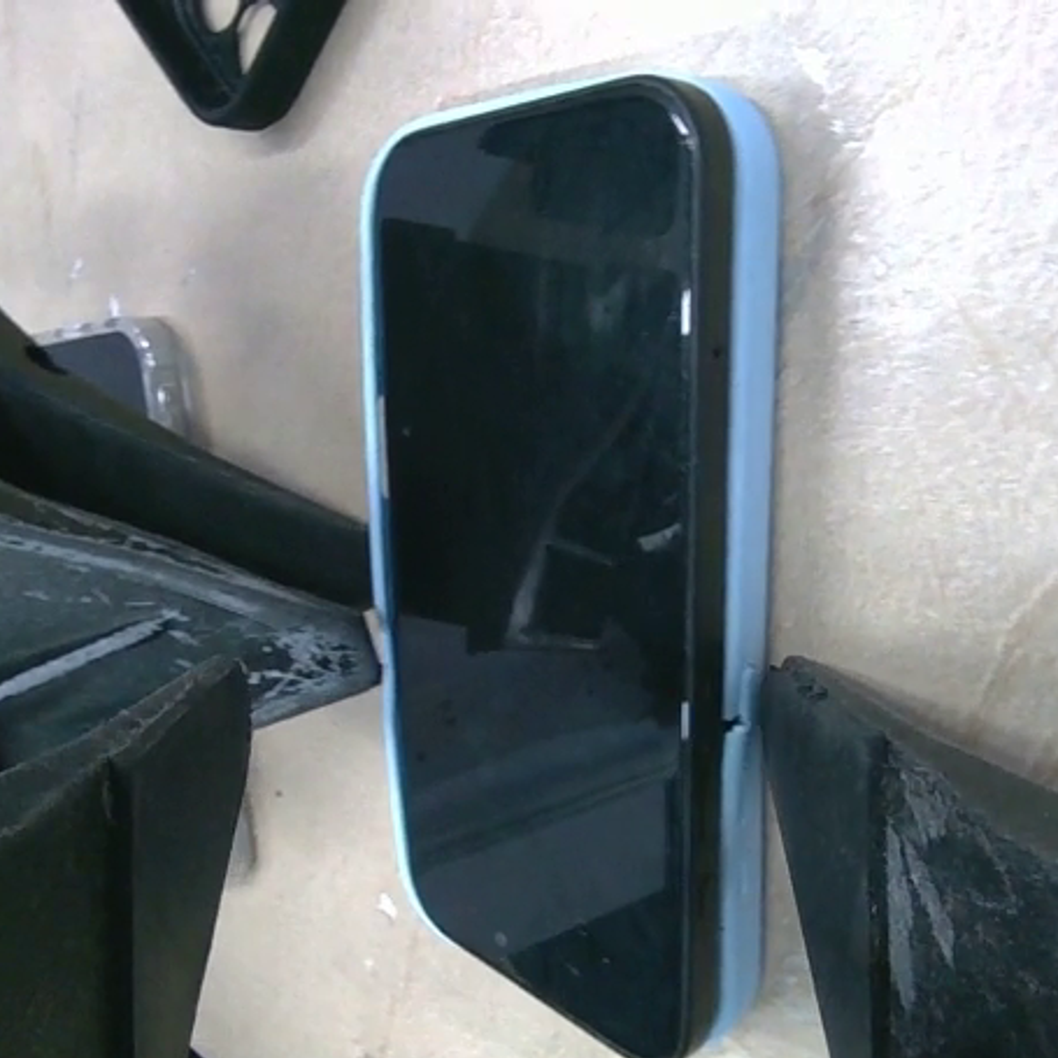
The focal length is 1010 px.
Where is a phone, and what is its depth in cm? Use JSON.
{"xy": [570, 208], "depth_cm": 13.8}
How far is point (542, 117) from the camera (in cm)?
13.8
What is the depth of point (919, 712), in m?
0.139
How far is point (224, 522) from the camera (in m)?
0.192
